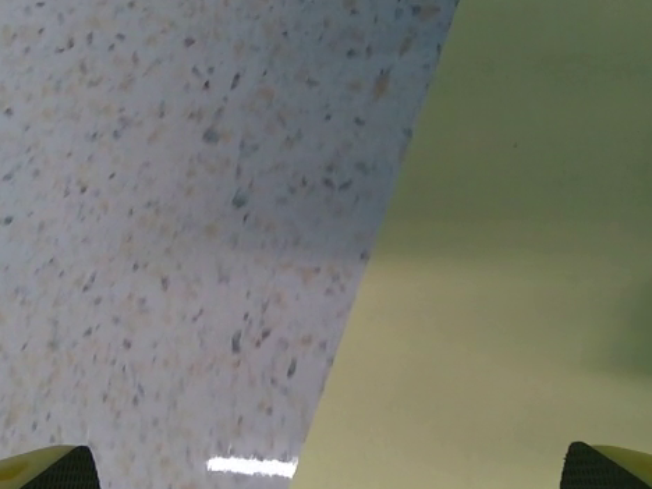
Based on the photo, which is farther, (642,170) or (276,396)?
(276,396)

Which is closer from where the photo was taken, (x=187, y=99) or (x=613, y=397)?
(x=613, y=397)

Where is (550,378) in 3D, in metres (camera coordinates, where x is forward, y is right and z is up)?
(0.115, 0.048, -0.029)

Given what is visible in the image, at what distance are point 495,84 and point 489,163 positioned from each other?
16mm

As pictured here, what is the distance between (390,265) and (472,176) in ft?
0.086

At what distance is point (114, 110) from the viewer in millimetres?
143

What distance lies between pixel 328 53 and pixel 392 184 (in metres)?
0.032

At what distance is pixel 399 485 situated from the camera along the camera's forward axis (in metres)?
0.130

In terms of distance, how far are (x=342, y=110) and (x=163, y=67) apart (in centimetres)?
4.8

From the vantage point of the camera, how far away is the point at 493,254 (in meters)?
0.116

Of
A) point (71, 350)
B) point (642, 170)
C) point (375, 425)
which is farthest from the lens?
point (71, 350)

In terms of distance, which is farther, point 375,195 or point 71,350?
point 71,350

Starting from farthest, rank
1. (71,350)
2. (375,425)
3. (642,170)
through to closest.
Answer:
(71,350)
(375,425)
(642,170)

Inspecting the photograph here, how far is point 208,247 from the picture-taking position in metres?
0.139

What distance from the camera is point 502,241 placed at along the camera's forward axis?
115 millimetres

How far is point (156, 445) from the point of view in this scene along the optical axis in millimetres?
153

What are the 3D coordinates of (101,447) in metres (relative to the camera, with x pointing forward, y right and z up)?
(0.160, -0.068, -0.061)

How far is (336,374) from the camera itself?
13.2 cm

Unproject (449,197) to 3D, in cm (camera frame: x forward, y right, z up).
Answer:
(11.8, 2.6, 1.0)

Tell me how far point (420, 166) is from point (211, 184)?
52 millimetres

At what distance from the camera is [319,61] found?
0.405 ft

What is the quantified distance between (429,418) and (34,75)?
0.454 ft

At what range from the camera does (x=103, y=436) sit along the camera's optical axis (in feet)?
0.524
